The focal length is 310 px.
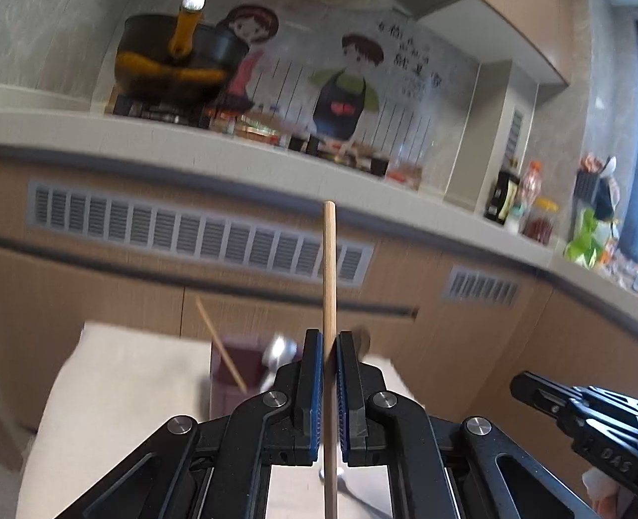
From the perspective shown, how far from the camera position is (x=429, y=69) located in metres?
0.929

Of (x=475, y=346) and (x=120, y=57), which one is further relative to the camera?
(x=475, y=346)

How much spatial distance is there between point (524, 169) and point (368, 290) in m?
0.914

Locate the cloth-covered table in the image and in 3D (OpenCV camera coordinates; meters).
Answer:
(126, 384), at (-0.254, 0.164, 0.321)

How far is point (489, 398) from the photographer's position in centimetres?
75.0

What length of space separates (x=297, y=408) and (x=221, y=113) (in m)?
0.936

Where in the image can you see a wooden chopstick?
(328,269)

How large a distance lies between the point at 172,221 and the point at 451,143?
3.514 feet

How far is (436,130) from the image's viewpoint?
3.377 ft

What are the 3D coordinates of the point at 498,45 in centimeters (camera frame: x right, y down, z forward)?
(63.8, -76.9, 75.6)

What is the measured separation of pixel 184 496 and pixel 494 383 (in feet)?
3.097

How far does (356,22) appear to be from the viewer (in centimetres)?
80.4

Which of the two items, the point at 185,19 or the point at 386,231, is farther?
the point at 386,231

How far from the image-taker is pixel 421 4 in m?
0.714

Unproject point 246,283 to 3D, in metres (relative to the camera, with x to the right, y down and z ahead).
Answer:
(-0.110, 0.037, 0.456)

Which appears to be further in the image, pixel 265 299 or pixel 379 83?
pixel 379 83

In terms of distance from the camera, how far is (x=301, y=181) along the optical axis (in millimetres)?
400

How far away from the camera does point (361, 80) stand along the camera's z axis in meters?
0.892

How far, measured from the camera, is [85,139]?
11.43 inches
